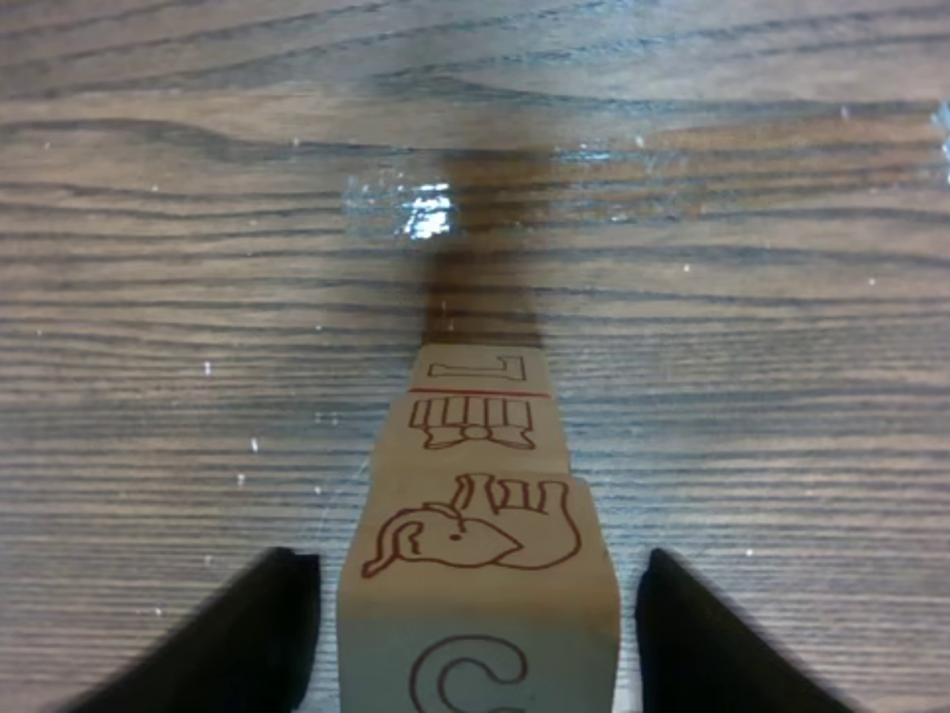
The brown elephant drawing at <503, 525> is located 1.8 cm from the end effector's fingertips.
